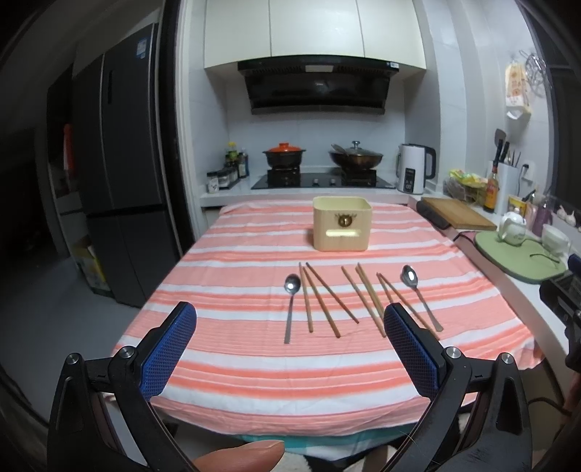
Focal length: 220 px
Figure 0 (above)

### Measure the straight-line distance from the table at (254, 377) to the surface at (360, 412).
Approx. 161 mm.

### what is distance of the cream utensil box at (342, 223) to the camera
Approx. 586 mm.

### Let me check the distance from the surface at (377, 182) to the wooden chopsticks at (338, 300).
Approx. 912 mm.

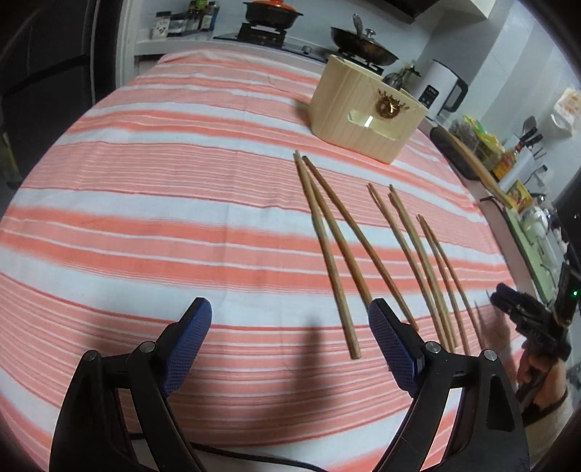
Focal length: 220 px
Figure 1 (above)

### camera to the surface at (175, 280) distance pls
Approx. 139 mm.

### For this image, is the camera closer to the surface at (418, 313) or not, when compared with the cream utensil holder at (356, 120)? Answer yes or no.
Yes.

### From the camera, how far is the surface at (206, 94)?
Approx. 304 mm.

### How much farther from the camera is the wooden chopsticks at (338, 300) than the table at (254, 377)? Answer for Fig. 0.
Approx. 155 mm.

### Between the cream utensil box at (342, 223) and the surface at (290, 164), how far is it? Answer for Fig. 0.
Approx. 744 mm.

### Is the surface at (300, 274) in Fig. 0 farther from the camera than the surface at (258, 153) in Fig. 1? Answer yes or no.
Yes.

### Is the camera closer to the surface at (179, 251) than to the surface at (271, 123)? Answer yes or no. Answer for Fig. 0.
Yes.

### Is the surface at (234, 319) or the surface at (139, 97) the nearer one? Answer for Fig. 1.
The surface at (234, 319).

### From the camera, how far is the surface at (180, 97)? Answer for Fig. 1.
Approx. 278 mm.

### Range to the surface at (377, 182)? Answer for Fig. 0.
Approx. 1143 mm.

